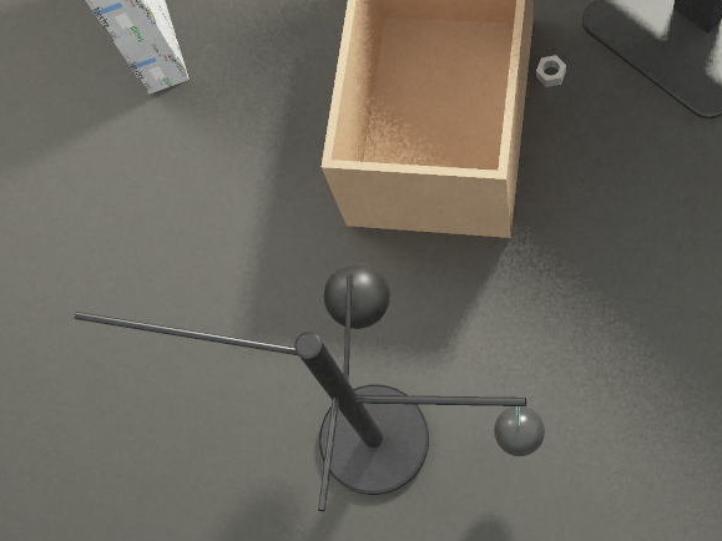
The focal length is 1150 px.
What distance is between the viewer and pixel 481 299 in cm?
134.4

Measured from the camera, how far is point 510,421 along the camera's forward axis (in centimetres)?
116.1

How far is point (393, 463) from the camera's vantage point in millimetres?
1280

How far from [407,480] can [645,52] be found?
59.9 centimetres

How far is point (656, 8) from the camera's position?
142.7cm

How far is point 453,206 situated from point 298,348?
413mm

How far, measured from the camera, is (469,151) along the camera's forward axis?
4.617 ft

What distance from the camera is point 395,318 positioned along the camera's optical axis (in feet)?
4.43

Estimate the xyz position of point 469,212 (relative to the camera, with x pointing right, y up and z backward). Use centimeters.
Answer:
(12.4, 6.6, -130.7)

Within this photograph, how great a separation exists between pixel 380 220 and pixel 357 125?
0.12 metres

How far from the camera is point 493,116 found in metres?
1.42

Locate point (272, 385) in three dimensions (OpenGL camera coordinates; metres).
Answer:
(-0.104, -0.135, -1.347)

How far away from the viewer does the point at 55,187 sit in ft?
4.86
